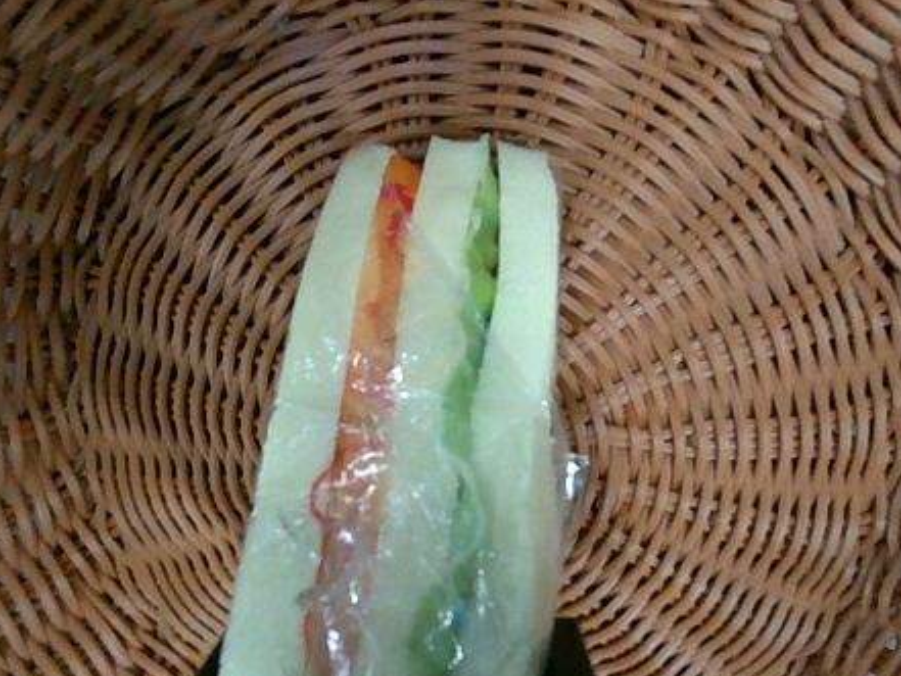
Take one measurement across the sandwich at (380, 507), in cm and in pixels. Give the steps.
True size ≈ 5.8 cm
Endpoints: (255, 491), (567, 532)
Size in pixels = √((567 − 255)² + (532 − 491)²) = 315 px
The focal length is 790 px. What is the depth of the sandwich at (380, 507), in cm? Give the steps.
Distance from the camera = focal length × true size ÷ size in pixels = 790 × 5.8 ÷ 315 = 14.5 cm
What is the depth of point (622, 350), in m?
0.194
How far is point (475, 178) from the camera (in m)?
0.167
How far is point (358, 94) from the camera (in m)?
0.189
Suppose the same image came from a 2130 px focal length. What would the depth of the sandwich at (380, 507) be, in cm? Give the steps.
Distance from the camera = focal length × true size ÷ size in pixels = 2130 × 5.8 ÷ 315 = 39.2 cm
